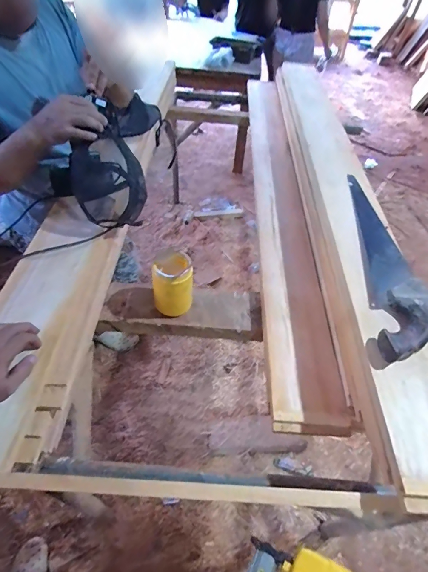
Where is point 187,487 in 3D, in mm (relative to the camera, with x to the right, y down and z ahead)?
(-38, 294, 482)

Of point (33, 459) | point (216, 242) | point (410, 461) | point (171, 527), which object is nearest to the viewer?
point (410, 461)

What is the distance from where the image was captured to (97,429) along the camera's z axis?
1.427 metres

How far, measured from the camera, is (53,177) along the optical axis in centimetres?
90.5

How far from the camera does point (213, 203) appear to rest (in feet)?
8.339

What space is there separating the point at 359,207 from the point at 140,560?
52.90 inches

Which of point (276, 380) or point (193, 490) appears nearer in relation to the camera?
point (193, 490)

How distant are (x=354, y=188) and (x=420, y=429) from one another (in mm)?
659

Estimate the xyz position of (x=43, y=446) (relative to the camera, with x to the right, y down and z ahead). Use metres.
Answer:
(-0.294, 0.276, 0.569)

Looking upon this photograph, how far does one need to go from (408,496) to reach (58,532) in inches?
49.11

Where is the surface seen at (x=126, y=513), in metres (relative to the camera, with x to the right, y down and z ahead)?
(-0.322, 0.842, 1.224)

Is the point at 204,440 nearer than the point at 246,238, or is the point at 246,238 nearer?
the point at 204,440

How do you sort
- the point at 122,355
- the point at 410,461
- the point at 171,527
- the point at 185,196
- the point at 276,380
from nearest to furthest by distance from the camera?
the point at 410,461 → the point at 276,380 → the point at 171,527 → the point at 122,355 → the point at 185,196

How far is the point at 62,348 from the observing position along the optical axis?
608 mm

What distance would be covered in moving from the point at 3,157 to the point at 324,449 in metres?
1.519

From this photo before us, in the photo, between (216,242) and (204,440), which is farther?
(216,242)

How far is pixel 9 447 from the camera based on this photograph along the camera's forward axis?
0.498 meters

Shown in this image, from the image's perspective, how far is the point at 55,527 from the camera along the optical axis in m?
1.192

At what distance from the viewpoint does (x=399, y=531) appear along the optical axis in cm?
123.4

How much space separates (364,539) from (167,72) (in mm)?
2120

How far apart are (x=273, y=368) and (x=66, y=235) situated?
59.3cm

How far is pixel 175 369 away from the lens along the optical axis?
5.303 feet

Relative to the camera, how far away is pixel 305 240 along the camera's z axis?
989 millimetres
